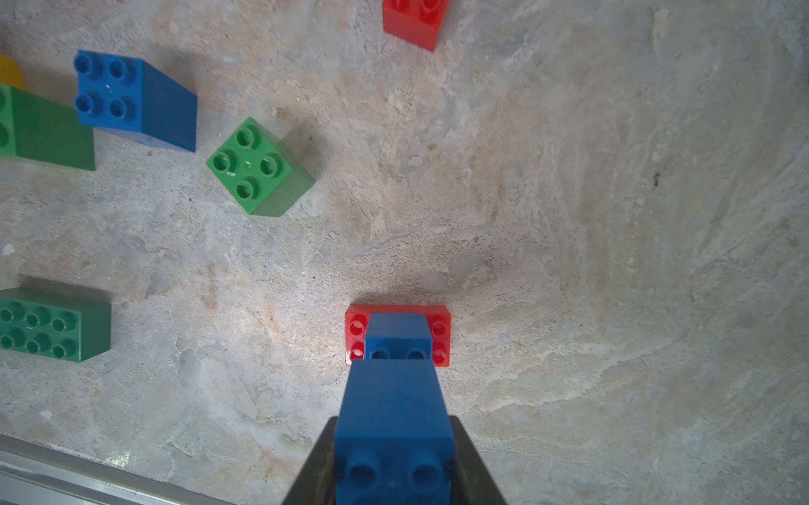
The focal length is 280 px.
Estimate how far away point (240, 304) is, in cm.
18.9
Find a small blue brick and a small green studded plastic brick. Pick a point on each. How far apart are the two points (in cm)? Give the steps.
Small blue brick: at (397, 335), depth: about 13.6 cm
Small green studded plastic brick: at (254, 165), depth: about 14.1 cm
Difference across the image: about 10.6 cm
Depth difference = 14.1 - 13.6 = 0.5 cm
Straight-line distance = sqrt(difference across the image^2 + depth difference^2) = sqrt(10.6^2 + 0.5^2) = 10.6 cm
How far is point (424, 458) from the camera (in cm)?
6.9
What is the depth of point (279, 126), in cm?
17.5
